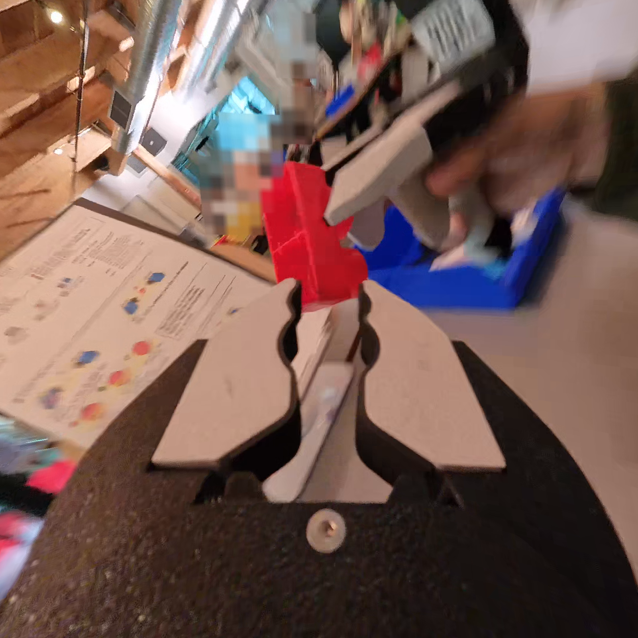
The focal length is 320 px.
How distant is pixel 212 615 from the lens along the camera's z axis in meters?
0.043

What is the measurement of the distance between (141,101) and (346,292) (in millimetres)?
5922

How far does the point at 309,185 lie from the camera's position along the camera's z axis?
14.2 cm

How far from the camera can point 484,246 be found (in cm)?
21.7

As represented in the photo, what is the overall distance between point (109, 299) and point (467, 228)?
44.5 cm

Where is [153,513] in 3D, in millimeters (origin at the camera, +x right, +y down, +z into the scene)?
(-28, 33, 56)

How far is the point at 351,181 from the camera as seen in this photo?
13.8 cm

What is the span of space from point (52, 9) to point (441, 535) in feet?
16.612

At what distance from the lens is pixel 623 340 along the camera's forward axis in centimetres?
28.0

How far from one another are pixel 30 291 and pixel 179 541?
1.734ft

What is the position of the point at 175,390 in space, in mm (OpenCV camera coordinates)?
(-34, 17, 79)

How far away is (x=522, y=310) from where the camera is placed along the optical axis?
14.72 inches

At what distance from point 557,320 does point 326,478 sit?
340mm

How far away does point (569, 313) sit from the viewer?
1.087 feet

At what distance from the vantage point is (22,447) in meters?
1.495

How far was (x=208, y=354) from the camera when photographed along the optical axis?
0.292ft

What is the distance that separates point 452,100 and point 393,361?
0.123m

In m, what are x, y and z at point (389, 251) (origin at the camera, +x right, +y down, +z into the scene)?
(0.140, -0.135, 0.621)
